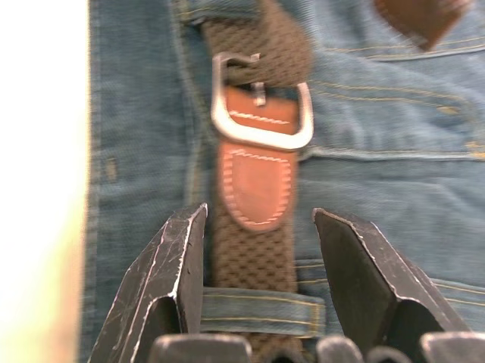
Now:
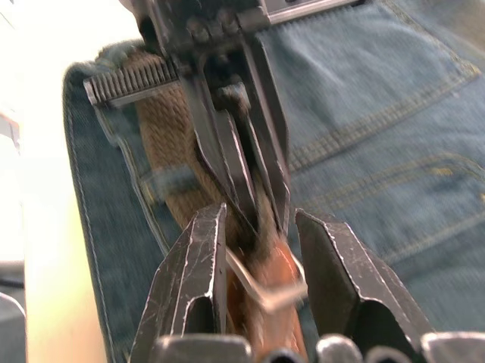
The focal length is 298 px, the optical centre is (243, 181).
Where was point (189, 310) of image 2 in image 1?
on the gripper
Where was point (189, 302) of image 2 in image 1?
on the gripper
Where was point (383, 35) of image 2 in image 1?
out of view
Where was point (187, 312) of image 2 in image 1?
on the gripper
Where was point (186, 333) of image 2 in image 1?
on the gripper
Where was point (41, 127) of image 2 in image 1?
out of view
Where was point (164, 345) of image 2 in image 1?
on the gripper
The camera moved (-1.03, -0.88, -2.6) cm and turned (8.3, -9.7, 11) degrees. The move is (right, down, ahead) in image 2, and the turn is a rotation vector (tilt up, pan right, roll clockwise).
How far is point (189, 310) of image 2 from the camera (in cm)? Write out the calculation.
Same point in image 1: it moves with the camera, so can't triangulate
Estimated depth ≈ 5.7 cm
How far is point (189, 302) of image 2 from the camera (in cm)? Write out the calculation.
Same point in image 1: it moves with the camera, so can't triangulate
Estimated depth ≈ 5.8 cm
